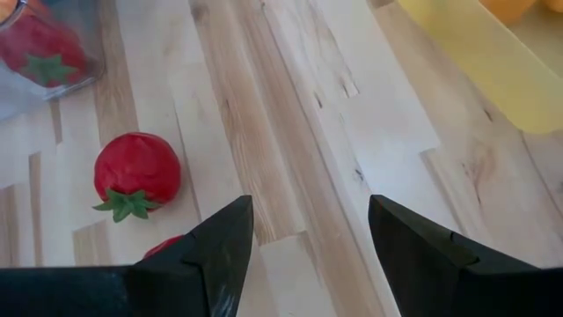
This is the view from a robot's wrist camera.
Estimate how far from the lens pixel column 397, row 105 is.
25.3 cm

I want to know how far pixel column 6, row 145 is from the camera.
32.2 cm

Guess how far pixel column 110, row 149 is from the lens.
22.1 cm

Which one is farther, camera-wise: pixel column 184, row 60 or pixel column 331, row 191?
Pixel column 184, row 60

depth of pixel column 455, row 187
22.8 cm

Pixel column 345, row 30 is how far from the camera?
28.2 cm

